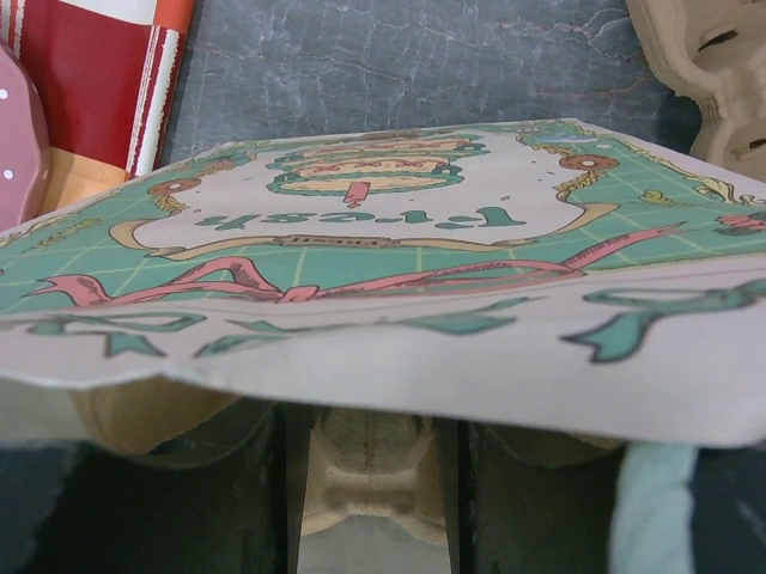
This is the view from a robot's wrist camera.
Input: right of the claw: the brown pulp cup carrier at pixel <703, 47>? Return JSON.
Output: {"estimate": true}
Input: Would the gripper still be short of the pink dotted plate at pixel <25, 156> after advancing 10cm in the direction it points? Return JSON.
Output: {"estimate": true}
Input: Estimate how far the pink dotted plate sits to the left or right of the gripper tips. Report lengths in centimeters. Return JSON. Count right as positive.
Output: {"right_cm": -23.6}
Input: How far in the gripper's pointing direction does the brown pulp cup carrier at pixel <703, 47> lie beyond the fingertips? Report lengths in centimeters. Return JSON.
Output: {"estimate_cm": 19.6}
